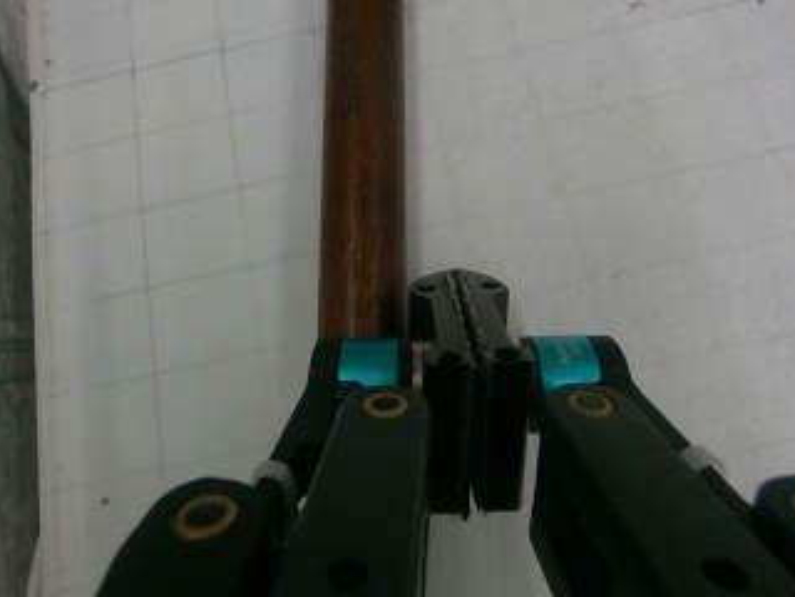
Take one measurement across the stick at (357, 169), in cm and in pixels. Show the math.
True span ≈ 1.7 cm
Edges: (324, 169), (403, 169)
Span in the image = 403 - 324 = 79 px
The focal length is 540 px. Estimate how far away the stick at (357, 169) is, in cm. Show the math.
Distance = focal length * true span / span in the image = 540 * 1.7 / 79 = 11.6 cm
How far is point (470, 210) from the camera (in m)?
0.12
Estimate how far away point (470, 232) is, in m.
0.12
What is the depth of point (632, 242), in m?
0.12
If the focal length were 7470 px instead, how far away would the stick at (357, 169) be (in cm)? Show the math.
Distance = focal length * true span / span in the image = 7470 * 1.7 / 79 = 160.7 cm
